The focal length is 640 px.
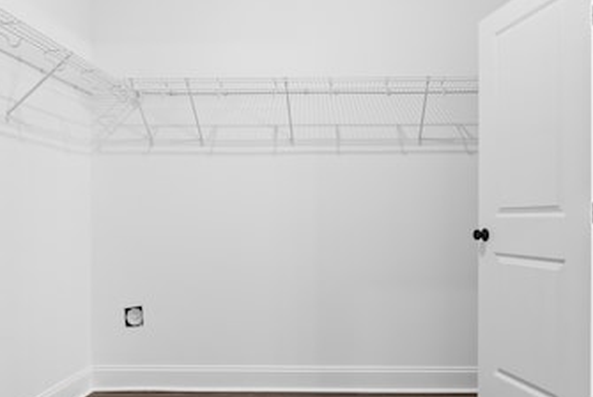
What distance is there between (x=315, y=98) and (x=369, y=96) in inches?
12.2

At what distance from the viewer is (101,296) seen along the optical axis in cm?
379

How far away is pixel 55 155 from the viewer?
3.36 m

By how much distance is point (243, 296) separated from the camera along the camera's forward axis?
372 cm

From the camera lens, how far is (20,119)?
301 cm

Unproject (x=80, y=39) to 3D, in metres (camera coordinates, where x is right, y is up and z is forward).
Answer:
(-1.19, 0.88, 3.68)

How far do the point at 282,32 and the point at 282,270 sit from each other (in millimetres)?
1373

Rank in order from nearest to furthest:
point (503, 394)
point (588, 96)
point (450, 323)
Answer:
point (588, 96), point (503, 394), point (450, 323)

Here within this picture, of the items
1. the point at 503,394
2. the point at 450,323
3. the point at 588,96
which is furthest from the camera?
the point at 450,323

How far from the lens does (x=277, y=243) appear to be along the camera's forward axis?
3.72 metres

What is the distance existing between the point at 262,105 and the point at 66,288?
1.47m

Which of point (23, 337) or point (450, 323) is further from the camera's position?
point (450, 323)

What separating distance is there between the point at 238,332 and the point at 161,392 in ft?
1.80

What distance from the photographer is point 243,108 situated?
12.4 feet

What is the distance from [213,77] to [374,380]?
1983 millimetres

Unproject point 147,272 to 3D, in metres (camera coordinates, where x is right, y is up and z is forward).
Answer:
(-0.86, -0.43, 3.78)

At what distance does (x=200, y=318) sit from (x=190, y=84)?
4.45 ft

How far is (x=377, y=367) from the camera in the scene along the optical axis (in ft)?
11.9

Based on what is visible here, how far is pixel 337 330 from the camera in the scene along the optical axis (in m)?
3.67

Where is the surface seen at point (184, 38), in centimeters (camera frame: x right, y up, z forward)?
(-64, 93, 380)

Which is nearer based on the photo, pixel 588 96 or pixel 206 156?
pixel 588 96

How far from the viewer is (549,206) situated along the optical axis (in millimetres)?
2632

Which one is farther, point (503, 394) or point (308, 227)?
point (308, 227)
